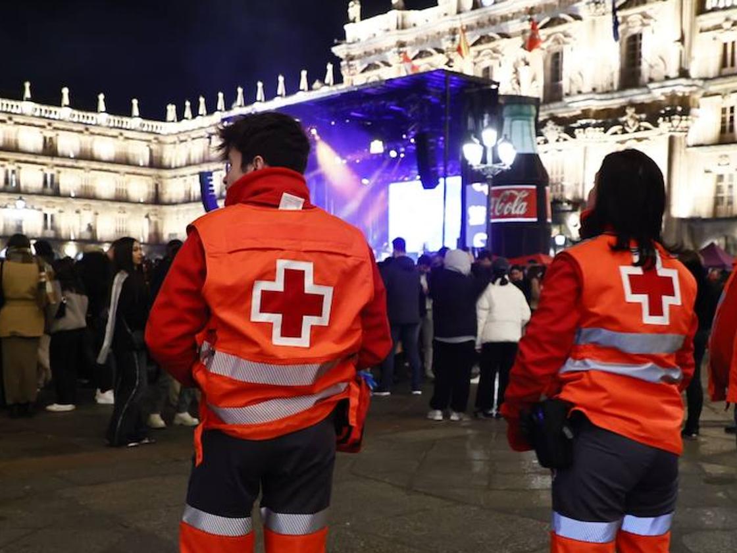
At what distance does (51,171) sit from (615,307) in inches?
2407

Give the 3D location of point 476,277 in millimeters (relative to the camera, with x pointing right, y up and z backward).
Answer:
(1069, -10, -8241)

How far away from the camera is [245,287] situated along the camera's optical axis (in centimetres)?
225

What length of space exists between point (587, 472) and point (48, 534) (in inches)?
115

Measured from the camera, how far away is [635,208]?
2615mm

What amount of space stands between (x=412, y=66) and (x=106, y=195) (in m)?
33.2

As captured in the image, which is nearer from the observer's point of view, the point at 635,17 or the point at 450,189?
the point at 450,189

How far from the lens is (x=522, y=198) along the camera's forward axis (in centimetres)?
2051

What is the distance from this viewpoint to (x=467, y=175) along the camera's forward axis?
63.9 feet

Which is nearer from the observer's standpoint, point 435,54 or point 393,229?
point 393,229

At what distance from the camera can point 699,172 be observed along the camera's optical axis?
30687mm

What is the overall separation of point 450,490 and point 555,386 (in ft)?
9.08

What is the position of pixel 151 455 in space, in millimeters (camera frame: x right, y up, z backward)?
(-1614, -1326, -6177)

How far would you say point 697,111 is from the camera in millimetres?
30953

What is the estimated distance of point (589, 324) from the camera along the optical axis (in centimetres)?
255

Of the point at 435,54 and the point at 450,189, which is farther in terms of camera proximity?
the point at 435,54

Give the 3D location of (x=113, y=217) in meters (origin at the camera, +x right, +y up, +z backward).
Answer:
(-19.20, 4.43, -62.66)

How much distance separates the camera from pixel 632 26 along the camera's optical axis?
32.2 metres

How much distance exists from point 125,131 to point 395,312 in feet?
191

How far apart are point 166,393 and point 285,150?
5903 mm

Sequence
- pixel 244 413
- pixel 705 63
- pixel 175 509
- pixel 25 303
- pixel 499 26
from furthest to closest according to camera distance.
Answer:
1. pixel 499 26
2. pixel 705 63
3. pixel 25 303
4. pixel 175 509
5. pixel 244 413

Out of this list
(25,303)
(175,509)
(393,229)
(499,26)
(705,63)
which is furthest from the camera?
(499,26)

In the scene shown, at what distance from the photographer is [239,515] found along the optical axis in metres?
2.25
